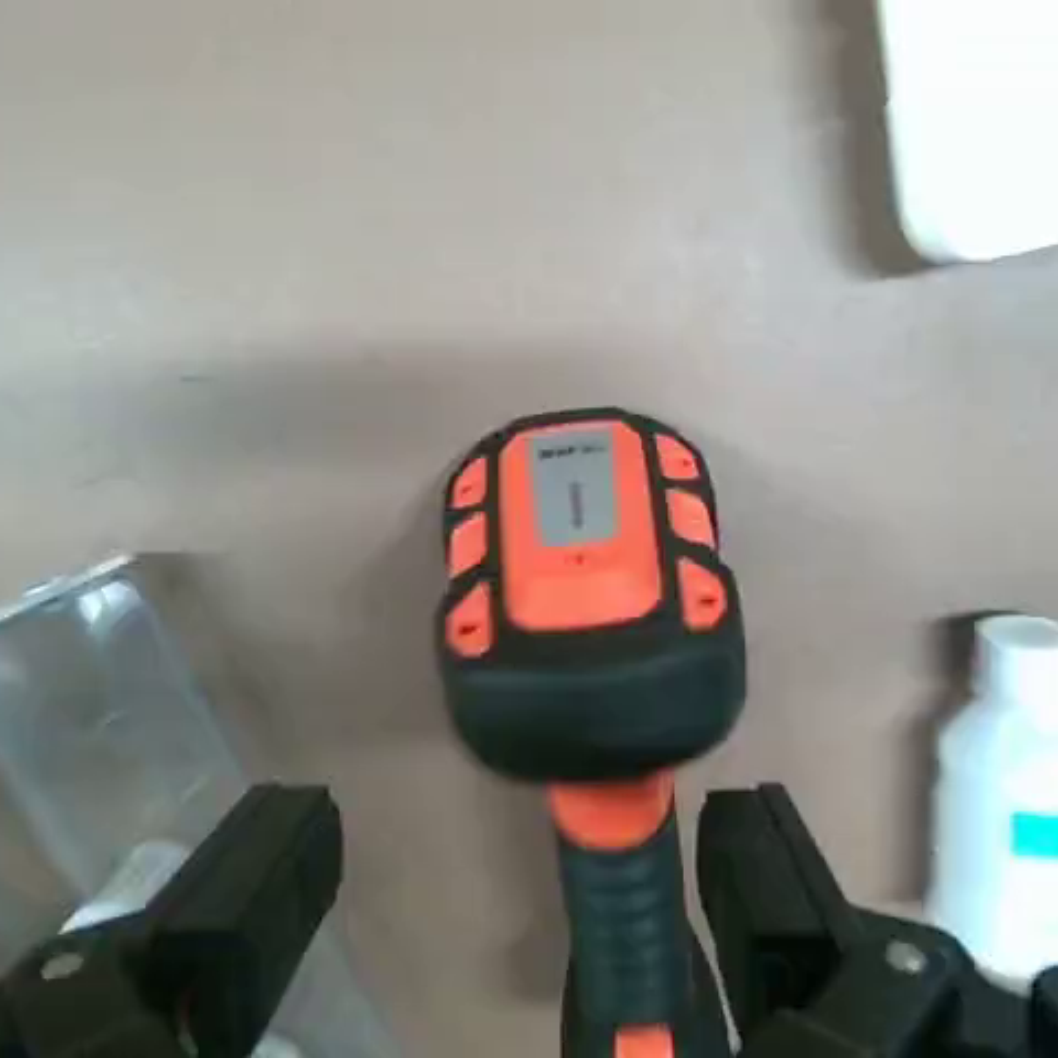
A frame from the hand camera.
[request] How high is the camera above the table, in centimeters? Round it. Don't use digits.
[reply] Twenty-four centimetres
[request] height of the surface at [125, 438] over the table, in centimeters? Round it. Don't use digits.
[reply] Zero centimetres
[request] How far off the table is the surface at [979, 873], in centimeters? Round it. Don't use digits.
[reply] Three centimetres
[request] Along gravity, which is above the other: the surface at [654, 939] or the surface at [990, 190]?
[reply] The surface at [654, 939]
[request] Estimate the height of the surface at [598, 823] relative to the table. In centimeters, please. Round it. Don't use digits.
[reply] Ten centimetres
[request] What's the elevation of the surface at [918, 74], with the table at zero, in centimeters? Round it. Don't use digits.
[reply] Three centimetres
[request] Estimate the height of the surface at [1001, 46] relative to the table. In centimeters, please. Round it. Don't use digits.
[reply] Three centimetres
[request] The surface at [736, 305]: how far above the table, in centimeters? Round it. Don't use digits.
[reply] Zero centimetres
